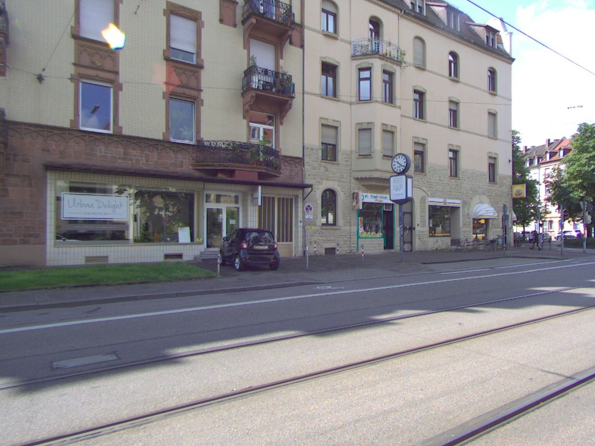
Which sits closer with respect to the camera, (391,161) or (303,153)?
(391,161)

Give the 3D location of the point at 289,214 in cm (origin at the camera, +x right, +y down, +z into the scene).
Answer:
(-43, -43, 2099)

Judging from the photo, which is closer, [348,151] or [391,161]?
[391,161]

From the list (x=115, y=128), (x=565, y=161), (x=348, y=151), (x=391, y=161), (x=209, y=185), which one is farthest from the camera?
(x=565, y=161)

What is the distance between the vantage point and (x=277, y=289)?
418 inches

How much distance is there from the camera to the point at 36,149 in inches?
572

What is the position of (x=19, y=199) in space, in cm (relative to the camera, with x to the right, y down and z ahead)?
(-996, -82, 1425)

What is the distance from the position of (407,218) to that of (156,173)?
16528 millimetres

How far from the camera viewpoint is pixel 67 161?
14945 millimetres

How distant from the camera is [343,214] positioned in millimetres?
22643

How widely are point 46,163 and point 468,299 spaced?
1414cm

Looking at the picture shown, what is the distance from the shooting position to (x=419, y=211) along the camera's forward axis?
26320 millimetres

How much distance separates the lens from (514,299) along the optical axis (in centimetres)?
832

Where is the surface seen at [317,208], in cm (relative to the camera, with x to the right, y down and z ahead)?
(113, -78, 2165)

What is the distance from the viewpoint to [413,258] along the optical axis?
19.5 meters

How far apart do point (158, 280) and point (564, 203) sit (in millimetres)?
47932

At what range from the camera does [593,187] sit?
138 feet

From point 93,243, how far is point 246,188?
23.2ft

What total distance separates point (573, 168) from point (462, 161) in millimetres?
21766

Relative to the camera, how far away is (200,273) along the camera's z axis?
480 inches

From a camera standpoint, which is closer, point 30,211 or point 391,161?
point 30,211

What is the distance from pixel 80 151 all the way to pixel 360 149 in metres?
14.3

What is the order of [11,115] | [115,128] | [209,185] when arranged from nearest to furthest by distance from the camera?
[11,115] < [115,128] < [209,185]
